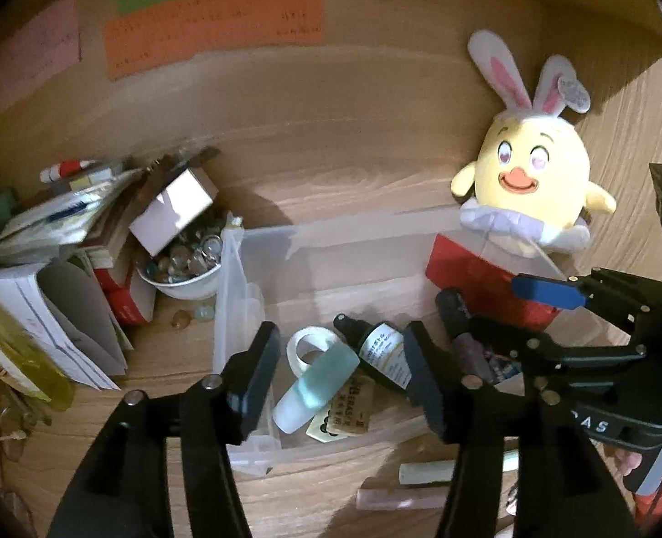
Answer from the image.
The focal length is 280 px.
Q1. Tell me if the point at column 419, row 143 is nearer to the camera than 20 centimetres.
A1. No.

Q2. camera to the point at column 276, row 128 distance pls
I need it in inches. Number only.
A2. 9.7

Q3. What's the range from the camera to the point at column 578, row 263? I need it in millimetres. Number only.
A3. 281

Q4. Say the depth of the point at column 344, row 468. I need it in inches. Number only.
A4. 5.9

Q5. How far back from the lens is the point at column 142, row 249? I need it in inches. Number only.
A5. 8.1

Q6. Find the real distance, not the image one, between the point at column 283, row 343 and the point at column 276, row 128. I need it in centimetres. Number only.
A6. 19.9

